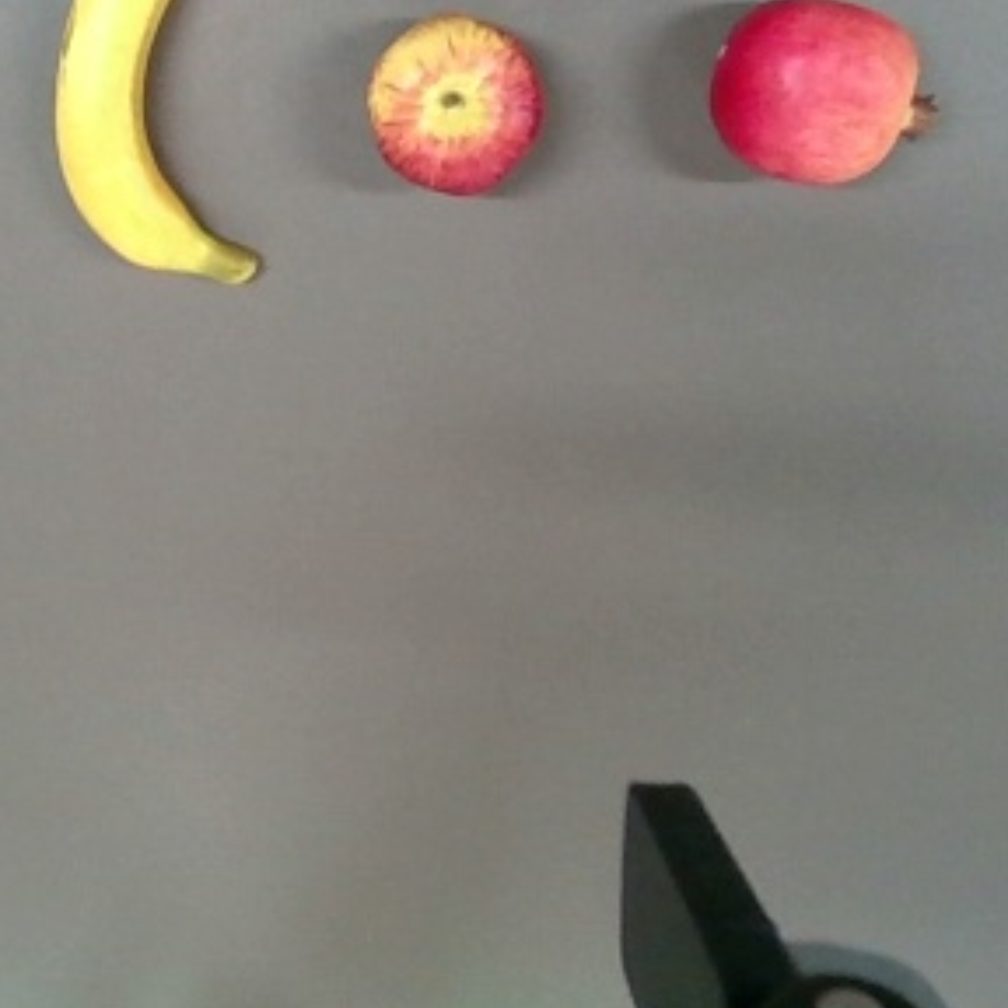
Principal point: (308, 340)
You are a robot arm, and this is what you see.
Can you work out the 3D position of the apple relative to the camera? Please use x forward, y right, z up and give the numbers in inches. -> [21.1, 2.4, 3.6]
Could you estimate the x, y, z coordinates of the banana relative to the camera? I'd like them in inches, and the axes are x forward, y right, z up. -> [22.6, -3.0, 4.5]
